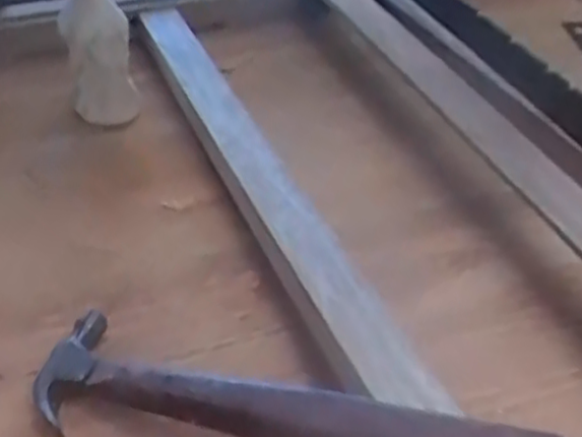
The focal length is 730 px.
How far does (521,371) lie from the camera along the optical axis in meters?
0.53

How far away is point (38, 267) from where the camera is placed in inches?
24.01

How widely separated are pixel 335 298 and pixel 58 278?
0.24 metres

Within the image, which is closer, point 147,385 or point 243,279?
point 147,385

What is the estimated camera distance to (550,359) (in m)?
0.54

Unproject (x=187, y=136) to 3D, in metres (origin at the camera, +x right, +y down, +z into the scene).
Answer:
(-0.107, -0.084, 0.750)

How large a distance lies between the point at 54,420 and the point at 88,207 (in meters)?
0.25

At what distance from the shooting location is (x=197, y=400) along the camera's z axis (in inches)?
17.52

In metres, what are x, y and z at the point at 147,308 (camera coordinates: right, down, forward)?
(-0.114, 0.072, 0.575)

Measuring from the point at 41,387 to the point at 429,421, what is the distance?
0.26 metres

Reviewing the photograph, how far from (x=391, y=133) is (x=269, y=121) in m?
0.22

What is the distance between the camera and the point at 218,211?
664 mm

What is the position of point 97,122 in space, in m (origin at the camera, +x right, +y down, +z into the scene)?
(-0.204, -0.101, 0.758)

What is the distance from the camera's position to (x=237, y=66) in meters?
1.01

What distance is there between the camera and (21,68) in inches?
32.31

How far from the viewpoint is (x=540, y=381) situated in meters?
0.53

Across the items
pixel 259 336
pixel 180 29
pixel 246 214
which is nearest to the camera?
pixel 259 336

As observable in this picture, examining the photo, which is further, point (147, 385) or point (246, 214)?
point (246, 214)

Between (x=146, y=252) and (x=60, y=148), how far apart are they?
18.1 cm

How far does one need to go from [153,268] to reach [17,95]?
320 mm

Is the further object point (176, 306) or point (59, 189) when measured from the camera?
point (59, 189)

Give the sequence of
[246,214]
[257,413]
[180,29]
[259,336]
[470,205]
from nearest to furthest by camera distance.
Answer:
[257,413] < [259,336] < [246,214] < [470,205] < [180,29]

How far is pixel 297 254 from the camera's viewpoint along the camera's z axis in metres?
0.54
